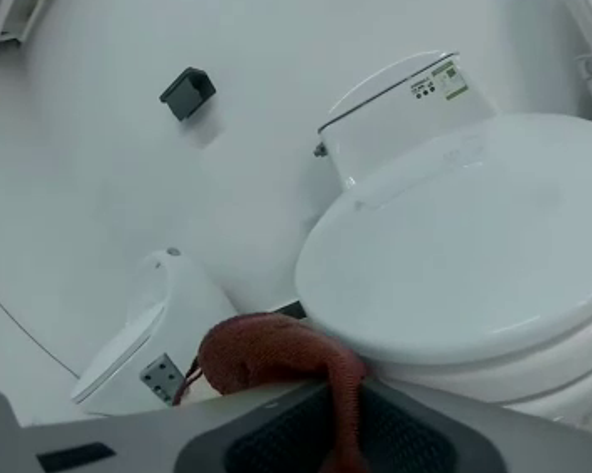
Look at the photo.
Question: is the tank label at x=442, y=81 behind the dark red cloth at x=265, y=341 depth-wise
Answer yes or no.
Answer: yes

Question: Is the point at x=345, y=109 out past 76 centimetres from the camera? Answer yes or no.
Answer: no

